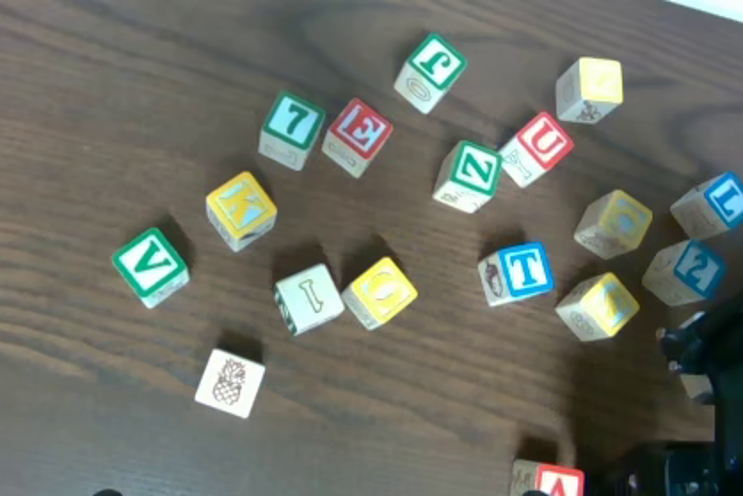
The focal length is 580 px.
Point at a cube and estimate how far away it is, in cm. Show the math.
Pixel: (151, 267)
Opposite edges: (131, 240), (171, 292)
Size in pixels = √((171 − 131)² + (292 − 240)²) = 66 px
True size ≈ 3.5 cm
Distance = focal length × true size / size in pixels = 580 × 3.5 / 66 = 30.8 cm
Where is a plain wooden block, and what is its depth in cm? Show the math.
Pixel: (617, 219)
Opposite edges: (586, 208), (641, 242)
Size in pixels = √((641 − 586)² + (242 − 208)²) = 65 px
True size ≈ 4.0 cm
Distance = focal length × true size / size in pixels = 580 × 4.0 / 65 = 35.7 cm
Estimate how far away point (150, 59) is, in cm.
36.3
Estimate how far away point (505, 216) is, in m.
0.385
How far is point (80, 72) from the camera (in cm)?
35.5
